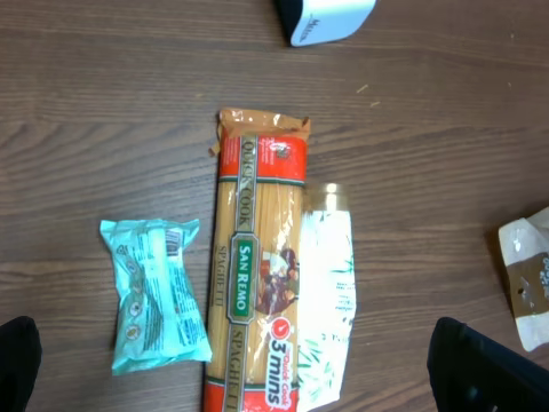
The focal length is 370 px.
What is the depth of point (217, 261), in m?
0.340
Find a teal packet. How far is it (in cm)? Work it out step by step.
Pixel: (161, 331)
Edges: (149, 220), (162, 365)
Size in pixels = √((162 − 149)² + (365 − 220)²) = 146 px
Physical size ≈ 12.3 cm
Distance = focal length × physical size ÷ size in pixels = 370 × 12.3 ÷ 146 = 31.2 cm
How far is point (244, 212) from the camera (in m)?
0.342
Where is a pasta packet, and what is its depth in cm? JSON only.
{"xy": [544, 239], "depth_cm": 45.1}
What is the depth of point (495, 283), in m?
0.441
